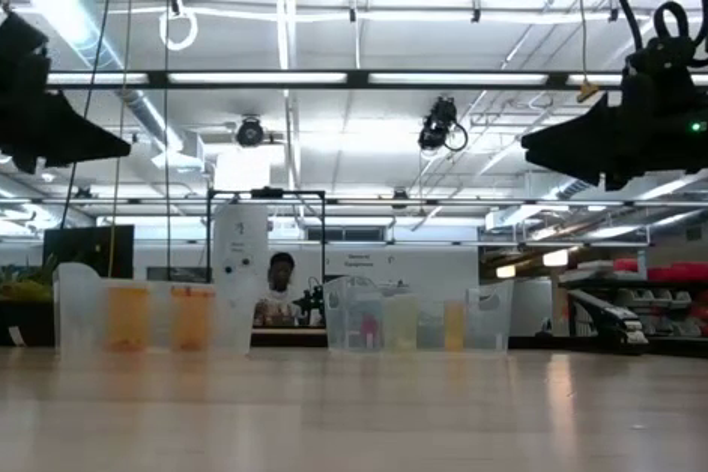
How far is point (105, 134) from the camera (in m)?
0.456
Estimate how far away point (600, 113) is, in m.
0.428
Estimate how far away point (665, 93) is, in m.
0.423
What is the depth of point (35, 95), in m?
0.356
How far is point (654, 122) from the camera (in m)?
0.373
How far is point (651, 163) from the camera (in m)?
0.429
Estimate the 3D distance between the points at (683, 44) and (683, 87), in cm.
3.6
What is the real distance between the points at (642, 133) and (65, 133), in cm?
47.5
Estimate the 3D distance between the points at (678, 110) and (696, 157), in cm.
4.4
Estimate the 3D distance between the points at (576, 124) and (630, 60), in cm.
7.3
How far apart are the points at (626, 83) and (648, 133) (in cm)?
4.3
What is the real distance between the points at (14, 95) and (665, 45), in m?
0.519
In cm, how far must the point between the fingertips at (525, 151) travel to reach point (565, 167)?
4.8
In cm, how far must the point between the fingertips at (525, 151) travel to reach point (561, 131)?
5.0
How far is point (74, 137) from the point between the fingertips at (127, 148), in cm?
5.0
